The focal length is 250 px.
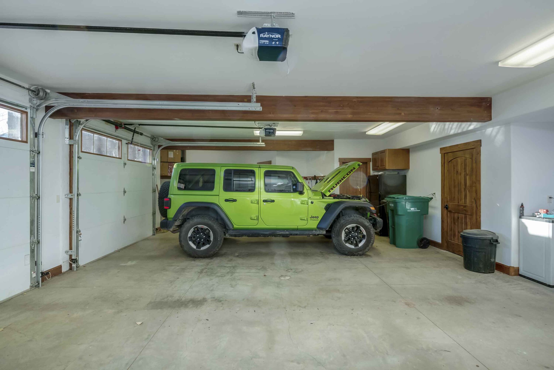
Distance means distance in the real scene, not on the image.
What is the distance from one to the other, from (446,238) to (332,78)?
454 centimetres

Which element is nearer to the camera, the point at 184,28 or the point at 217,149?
the point at 184,28

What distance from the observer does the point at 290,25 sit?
7.35 ft

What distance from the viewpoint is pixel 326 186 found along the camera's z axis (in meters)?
5.46

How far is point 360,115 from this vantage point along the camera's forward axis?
13.6ft

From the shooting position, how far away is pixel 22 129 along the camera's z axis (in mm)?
3412

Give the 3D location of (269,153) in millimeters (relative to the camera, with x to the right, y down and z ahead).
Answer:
(-285, -1244, 9750)

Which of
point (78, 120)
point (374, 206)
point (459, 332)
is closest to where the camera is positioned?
point (459, 332)

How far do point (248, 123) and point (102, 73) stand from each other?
292 centimetres

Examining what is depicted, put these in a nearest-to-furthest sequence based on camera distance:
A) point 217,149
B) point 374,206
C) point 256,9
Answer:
point 256,9, point 374,206, point 217,149

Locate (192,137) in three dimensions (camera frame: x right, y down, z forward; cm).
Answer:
(-248, -141, 731)

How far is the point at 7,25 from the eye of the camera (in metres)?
2.18

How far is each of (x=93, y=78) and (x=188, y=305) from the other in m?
3.23

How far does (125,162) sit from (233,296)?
4.37 metres

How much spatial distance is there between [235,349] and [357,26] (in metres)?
3.09

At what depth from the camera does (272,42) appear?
2084 mm

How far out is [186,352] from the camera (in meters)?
2.16

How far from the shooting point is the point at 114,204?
17.5 ft

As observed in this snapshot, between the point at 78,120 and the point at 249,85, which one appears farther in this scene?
the point at 78,120

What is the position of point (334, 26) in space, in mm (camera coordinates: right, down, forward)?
(523, -1431, 2236)

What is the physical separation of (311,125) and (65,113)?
4.64 meters

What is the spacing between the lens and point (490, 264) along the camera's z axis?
405 cm

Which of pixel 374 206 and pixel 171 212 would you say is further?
pixel 374 206
